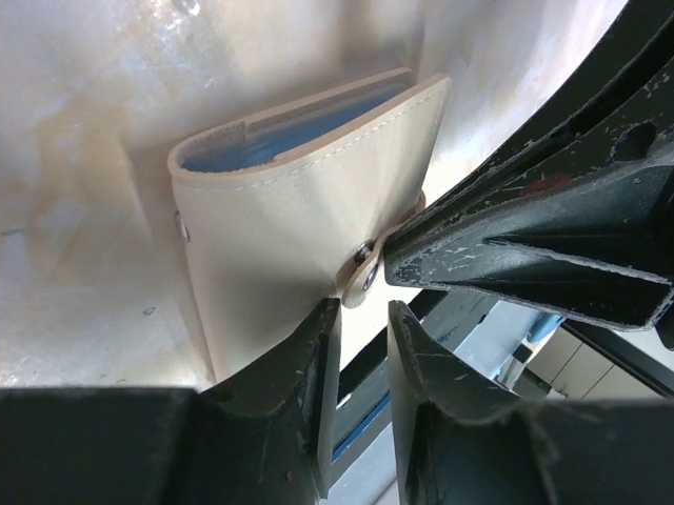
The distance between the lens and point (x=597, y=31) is 9 in.
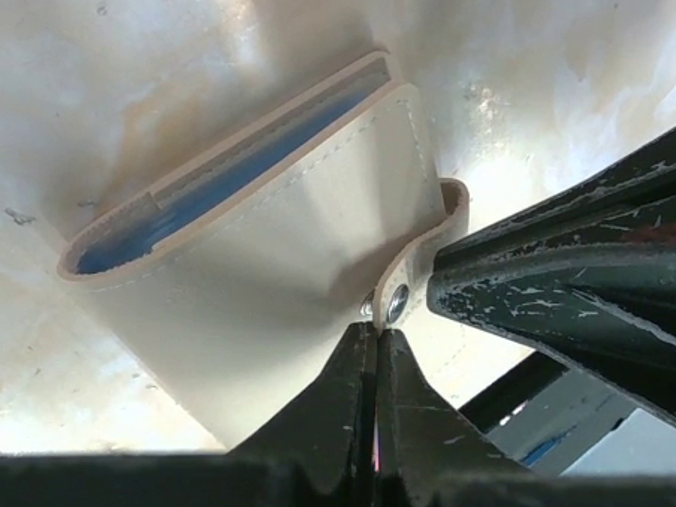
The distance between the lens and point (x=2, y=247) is 5 in.
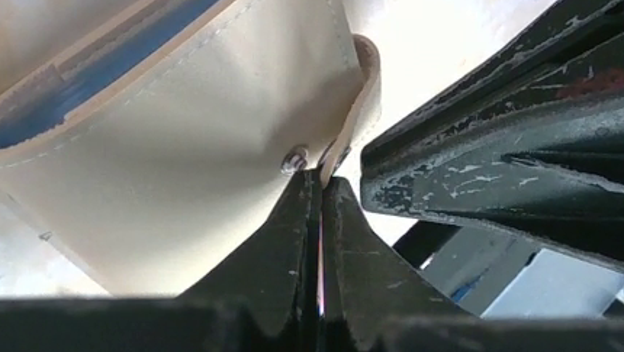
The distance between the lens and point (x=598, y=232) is 5 in.
